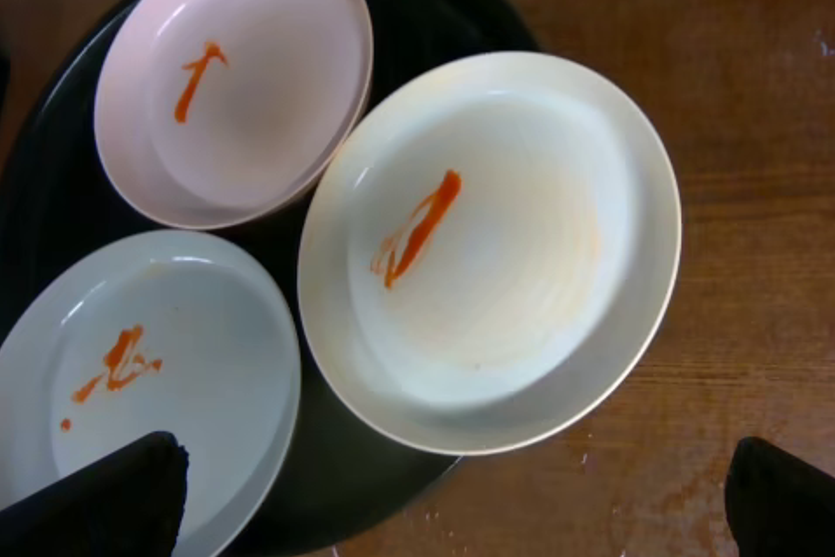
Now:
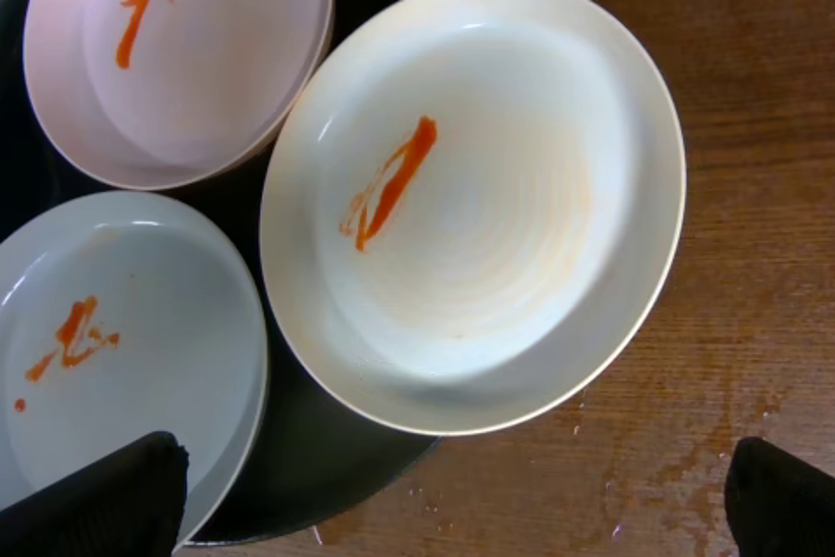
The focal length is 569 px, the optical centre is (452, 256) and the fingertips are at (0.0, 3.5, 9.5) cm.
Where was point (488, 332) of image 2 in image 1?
[503, 363]
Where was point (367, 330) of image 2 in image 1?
[392, 361]
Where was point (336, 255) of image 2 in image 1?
[366, 292]
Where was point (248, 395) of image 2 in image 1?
[279, 420]
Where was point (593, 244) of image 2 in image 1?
[599, 285]
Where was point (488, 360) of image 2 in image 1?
[503, 388]
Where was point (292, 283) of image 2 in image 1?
[325, 315]
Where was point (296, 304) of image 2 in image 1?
[328, 335]
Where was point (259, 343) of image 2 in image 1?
[292, 372]
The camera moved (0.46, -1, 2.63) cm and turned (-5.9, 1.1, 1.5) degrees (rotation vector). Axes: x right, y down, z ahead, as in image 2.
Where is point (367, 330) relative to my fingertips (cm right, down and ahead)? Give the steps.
Same point in image 1: (392, 361)
Lens distortion: small
Without the rotation = (392, 361) rotated by (5.9, -1.1, -1.5) degrees = (384, 303)
Disparity in y = 303 - 330 = -27 px
Pixels from centre = 303 - 256 = 47 px
Depth = (focal length * move down - pixels from centre * move ahead) / disparity = (569 * (-1) - 47 * 2.63) / (-27) = (-569 - 123.61) / (-27) = -692.61 / (-27) = 25.7 cm
Right of the camera = (x - centre x) * depth / focal length = (367 - 452) * 25.7 / 569 = -3.8 cm
Down from the camera = (y - centre y) * depth / focal length = (330 - 256) * 25.7 / 569 = 3.3 cm
From the fingertips = (right, down, depth) - fingertips = (-3.8, 3.3, 25.7) - (0.0, 3.5, 9.5) = (-3.8, -0.2, 16.2) cm
Is that point where the fingertips would close? no
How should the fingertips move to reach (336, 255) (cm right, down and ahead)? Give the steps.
Same point in image 1: (366, 292)
Lens distortion: small
Without the rotation = (366, 292) rotated by (5.9, -1.1, -1.5) degrees = (355, 236)
Disparity in x = 355 - 336 = 19 px
Pixels from centre = 355 - 452 = -97 px
Depth = (focal length * move right - pixels from centre * move ahead) / disparity = (569 * 0.46 - (-97) * 2.63) / 19 = (261.74 - (-255.11)) / 19 = 516.85 / 19 = 27.2 cm
Right of the camera = (x - centre x) * depth / focal length = (336 - 452) * 27.2 / 569 = -5.5 cm
Down from the camera = (y - centre y) * depth / focal length = (255 - 256) * 27.2 / 569 = 0.0 cm
From the fingertips = (right, down, depth) - fingertips = (-5.5, 0.0, 27.2) - (0.0, 3.5, 9.5) = (-5.5, -3.5, 17.7) cm
Is that point where the fingertips would close? no
